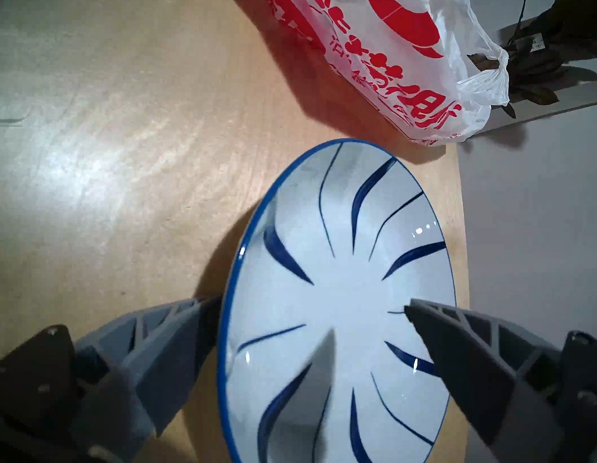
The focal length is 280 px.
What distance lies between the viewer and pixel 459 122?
0.236m

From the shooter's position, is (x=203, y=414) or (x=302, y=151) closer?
(x=203, y=414)

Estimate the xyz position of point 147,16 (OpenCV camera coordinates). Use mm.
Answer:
(-73, -101, 112)

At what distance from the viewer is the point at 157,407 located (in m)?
0.069

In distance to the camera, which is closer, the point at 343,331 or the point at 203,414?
the point at 203,414

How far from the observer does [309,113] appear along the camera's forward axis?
0.183 meters

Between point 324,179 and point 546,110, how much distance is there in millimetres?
1689

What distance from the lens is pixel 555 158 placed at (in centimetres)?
109.2

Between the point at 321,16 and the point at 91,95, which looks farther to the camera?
the point at 321,16

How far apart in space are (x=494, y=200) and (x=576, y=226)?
40.9cm

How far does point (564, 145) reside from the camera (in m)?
1.063

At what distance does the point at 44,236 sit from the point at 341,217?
0.148 m

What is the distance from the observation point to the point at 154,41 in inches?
4.49

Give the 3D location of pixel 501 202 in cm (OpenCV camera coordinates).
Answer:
(103.4, -14.2, 126.1)

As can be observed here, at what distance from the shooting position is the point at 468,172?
1428 millimetres

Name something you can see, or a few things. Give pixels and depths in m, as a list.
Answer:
- plate (330, 256): 0.169 m

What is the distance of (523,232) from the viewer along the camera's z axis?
115.9 centimetres

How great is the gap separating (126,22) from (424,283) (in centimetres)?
25.6
